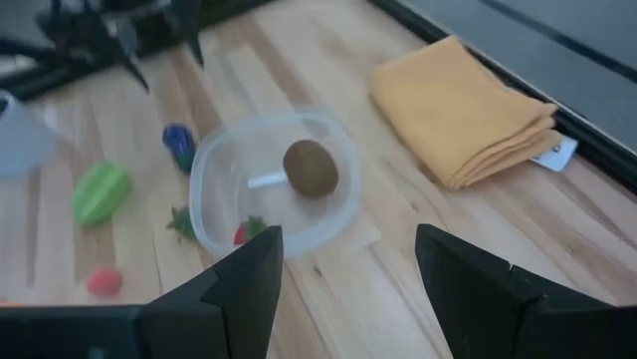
### Along the direction of approach, how far does the small red strawberry at pixel [253, 224] lie ahead of the tips?
19.8 cm

### Does the direction the gripper faces take it within 2 cm of the brown fruit at pixel [309, 163]? (yes/no)
No

### how far in front of the tool tip is the brown fruit at pixel [309, 163], along the approach
21.2 cm

